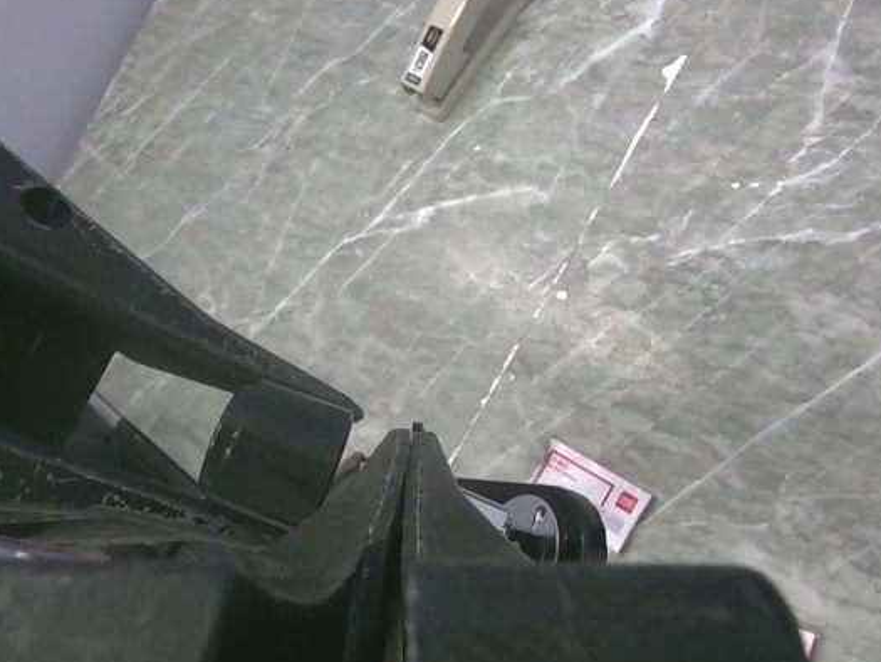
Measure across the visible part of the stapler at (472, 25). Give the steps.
Real size: about 5.3 cm
Edges: (438, 1), (497, 43)
Apparent size = sqrt((497 - 438)^2 + (43 - 1)^2) = 72 px
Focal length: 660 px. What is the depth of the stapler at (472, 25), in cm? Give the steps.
Distance from the camera = focal length * real size / apparent size = 660 * 5.3 / 72 = 48.6 cm
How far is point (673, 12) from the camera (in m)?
0.43
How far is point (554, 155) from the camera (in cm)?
44.4
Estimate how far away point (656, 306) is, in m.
0.40
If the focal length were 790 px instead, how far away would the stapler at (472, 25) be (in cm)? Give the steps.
Distance from the camera = focal length * real size / apparent size = 790 * 5.3 / 72 = 58.2 cm
